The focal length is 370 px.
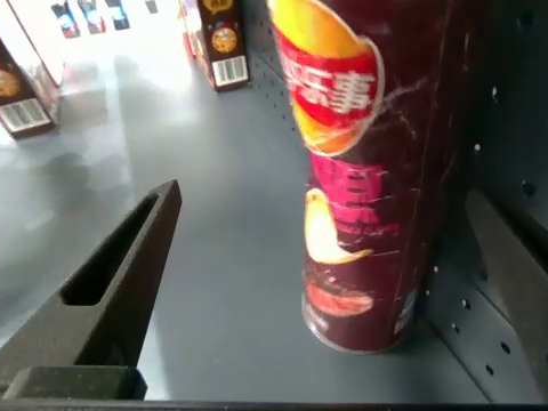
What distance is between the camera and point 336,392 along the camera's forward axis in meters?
0.197

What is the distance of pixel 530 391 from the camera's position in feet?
0.519

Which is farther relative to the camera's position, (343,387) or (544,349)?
(343,387)

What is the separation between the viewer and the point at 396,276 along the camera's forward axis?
0.539 ft

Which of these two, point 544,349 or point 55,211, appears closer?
point 544,349

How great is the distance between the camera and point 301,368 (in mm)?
209

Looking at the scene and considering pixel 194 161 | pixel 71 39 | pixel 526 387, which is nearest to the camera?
pixel 526 387

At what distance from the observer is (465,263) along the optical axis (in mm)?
171

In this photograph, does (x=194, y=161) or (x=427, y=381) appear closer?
(x=427, y=381)

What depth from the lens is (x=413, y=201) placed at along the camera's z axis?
0.441 feet

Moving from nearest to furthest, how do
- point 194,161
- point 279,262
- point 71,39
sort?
point 279,262
point 194,161
point 71,39

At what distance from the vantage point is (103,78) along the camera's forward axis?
19.76 inches

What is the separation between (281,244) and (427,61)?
0.189 metres

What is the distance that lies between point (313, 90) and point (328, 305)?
11.4cm

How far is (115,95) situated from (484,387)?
0.469 m

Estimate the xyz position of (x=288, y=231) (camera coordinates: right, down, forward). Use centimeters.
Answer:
(1.1, 1.9, 27.9)

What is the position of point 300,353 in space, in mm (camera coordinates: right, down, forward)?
(16, 85, 214)

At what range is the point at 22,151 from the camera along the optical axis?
0.395 metres

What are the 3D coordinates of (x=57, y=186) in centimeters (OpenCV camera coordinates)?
(-19.3, -1.7, 34.7)

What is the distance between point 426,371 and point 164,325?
157 millimetres

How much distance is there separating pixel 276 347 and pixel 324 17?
181mm

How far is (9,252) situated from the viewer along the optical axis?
29.5 cm

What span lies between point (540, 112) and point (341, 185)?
0.069m
